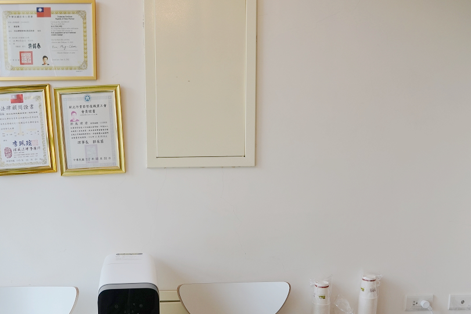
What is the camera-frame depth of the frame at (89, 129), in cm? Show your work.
Opposite edges: (89, 85), (89, 174)
Real size parallel to the image plane ~ 33.8 cm
Size in the image = 174 - 85 = 89 px
Focal length ~ 540 px
Depth = focal length * real size / size in the image = 540 * 33.8 / 89 = 205.1 cm
